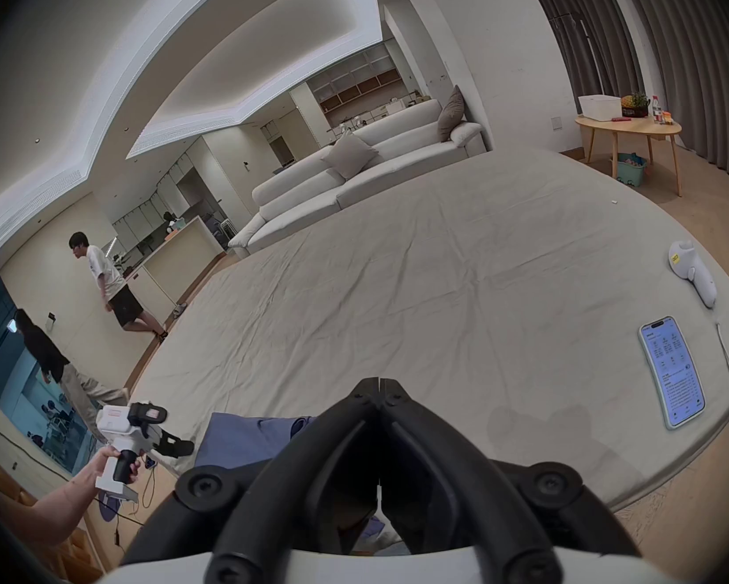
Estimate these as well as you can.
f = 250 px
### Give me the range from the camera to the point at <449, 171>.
0.91 m

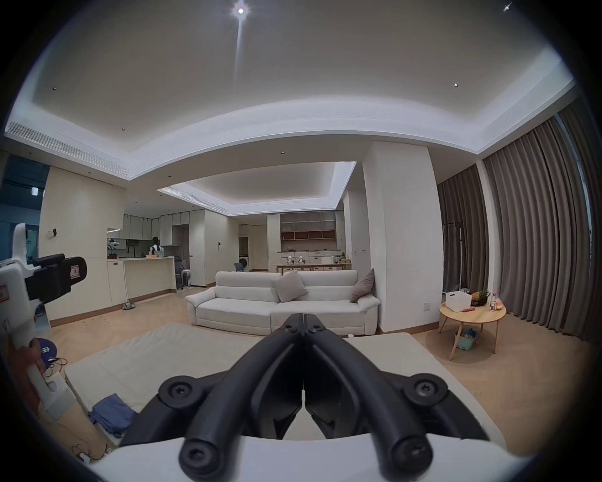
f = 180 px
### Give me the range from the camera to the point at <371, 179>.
2.09 m

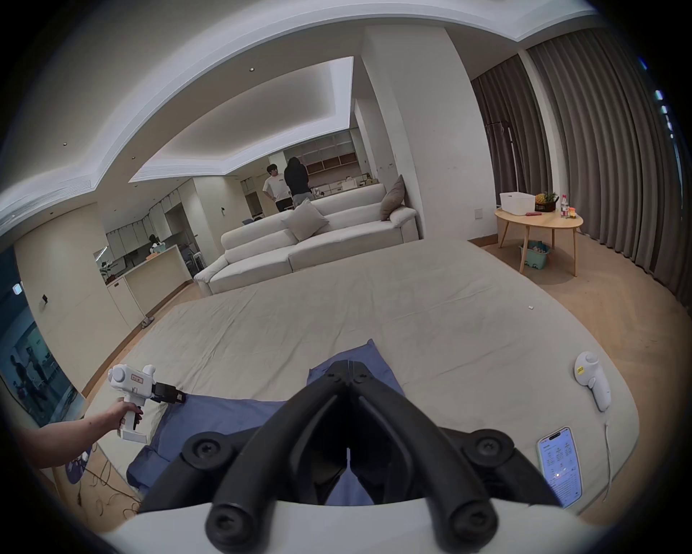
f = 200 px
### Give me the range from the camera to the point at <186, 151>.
2.71 m

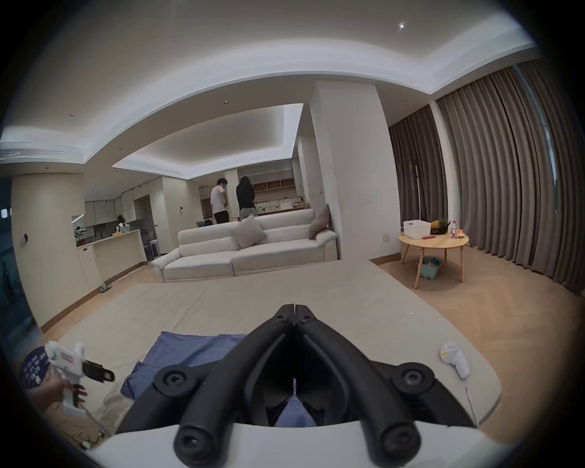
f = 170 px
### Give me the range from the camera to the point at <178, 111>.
1.54 m

